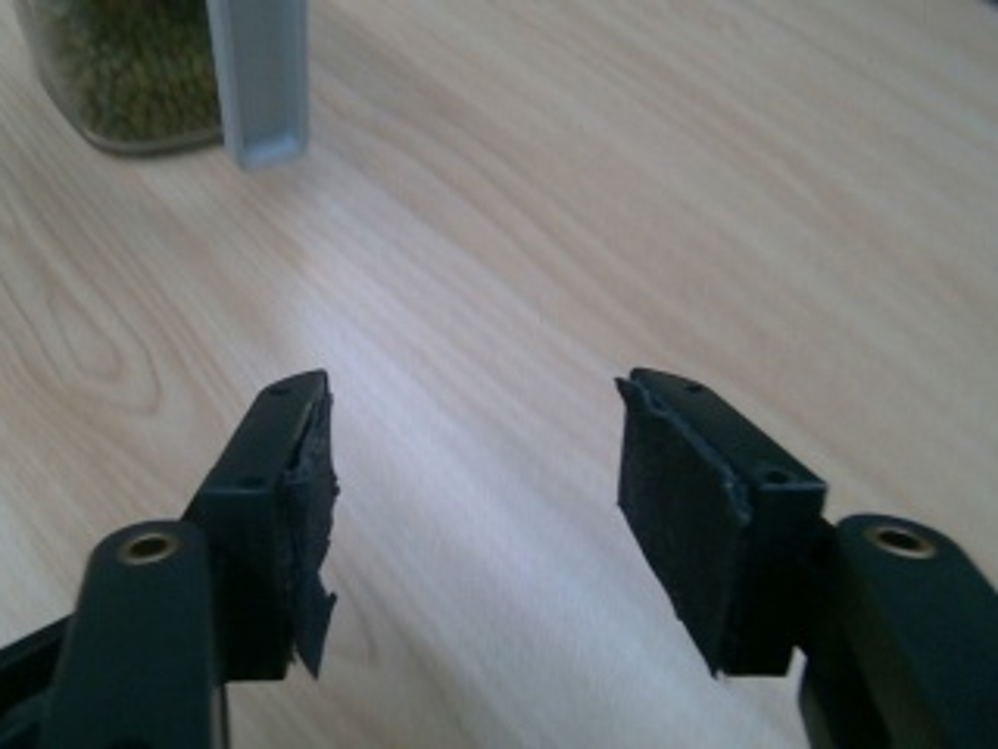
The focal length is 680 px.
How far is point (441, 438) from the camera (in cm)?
17.0
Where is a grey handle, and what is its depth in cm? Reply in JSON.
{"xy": [263, 79], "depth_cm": 16.2}
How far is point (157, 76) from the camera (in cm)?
18.5
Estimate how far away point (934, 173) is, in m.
0.28
